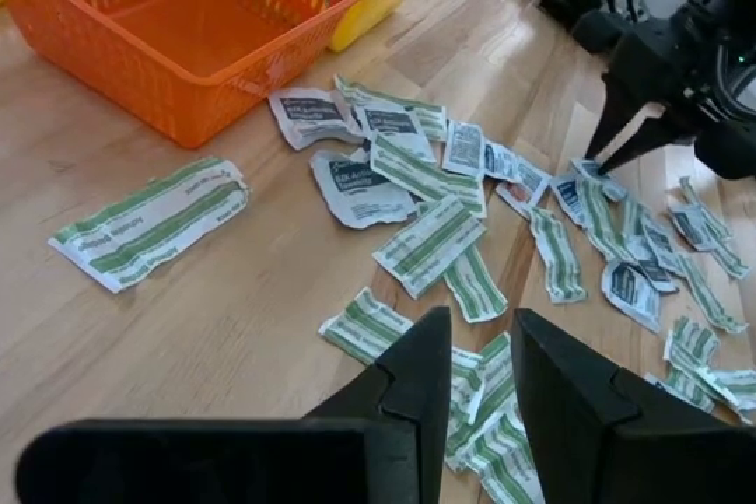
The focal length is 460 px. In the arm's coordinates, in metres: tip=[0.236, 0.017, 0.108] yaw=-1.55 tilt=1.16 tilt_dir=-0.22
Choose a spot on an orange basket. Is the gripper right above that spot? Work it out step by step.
Orange basket: at (186, 49)
Where the gripper would land: (330, 469)
Gap right in the image ≈ -0.134 m
Gap up in the image ≈ 0.213 m
Image right, in the arm's axes = (cos(yaw), sin(yaw)) = (cos(-1.55), sin(-1.55)) = (0.021, -1.000)
Image up, in the arm's axes = (-sin(yaw), cos(yaw)) = (1.000, 0.021)
Move = gap right × image right + gap up × image up = -0.134 × (0.021, -1.000) + 0.213 × (1.000, 0.021) = (0.210, 0.138) m
Target = tip + move = (0.236, 0.017) + (0.210, 0.138) = (0.446, 0.155) m
Distance to move = √(0.210² + 0.138²) = 0.251 m
Lined up (within 0.02 m)? 0.251 ≥ 0.02, so no
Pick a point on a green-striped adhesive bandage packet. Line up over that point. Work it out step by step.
Green-striped adhesive bandage packet: at (118, 244)
Where the gripper would land: (330, 469)
Gap right in the image ≈ -0.110 m
Gap up in the image ≈ 0.072 m
Image right, in the arm's axes = (cos(yaw), sin(yaw)) = (cos(-1.55), sin(-1.55)) = (0.021, -1.000)
Image up, in the arm's axes = (-sin(yaw), cos(yaw)) = (1.000, 0.021)
Move = gap right × image right + gap up × image up = -0.110 × (0.021, -1.000) + 0.072 × (1.000, 0.021) = (0.070, 0.112) m
Target = tip + move = (0.236, 0.017) + (0.070, 0.112) = (0.306, 0.129) m
Distance to move = √(0.070² + 0.112²) = 0.132 m
Already lined up (within 0.02 m)? 0.132 ≥ 0.02, so no
